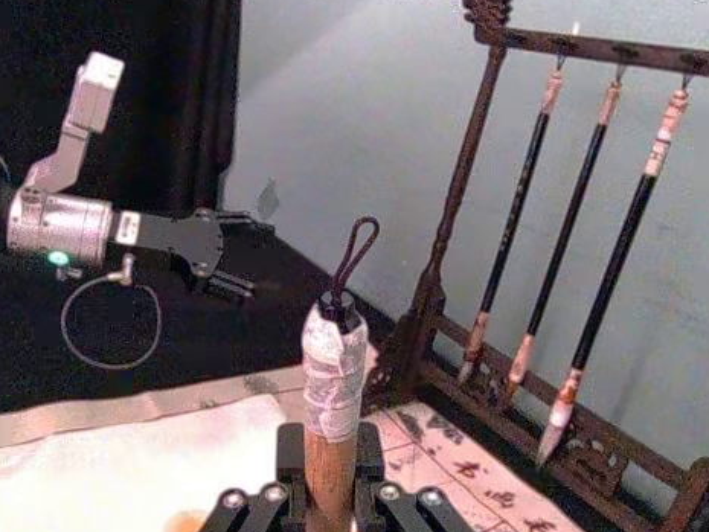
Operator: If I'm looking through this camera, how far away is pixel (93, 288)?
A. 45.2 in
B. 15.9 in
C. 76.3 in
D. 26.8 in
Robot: D.
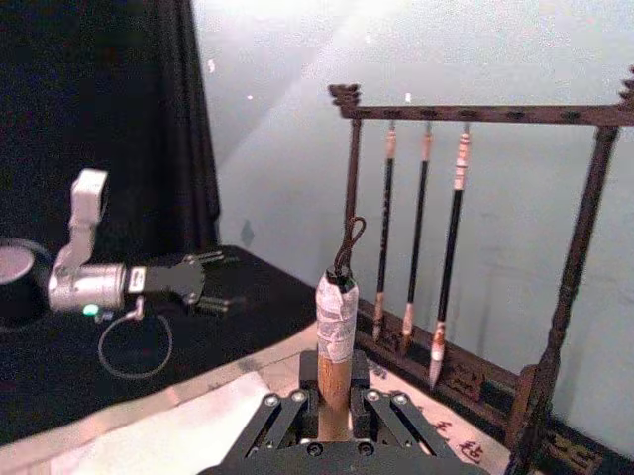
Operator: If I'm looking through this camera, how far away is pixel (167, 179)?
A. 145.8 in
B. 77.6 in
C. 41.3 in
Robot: C.
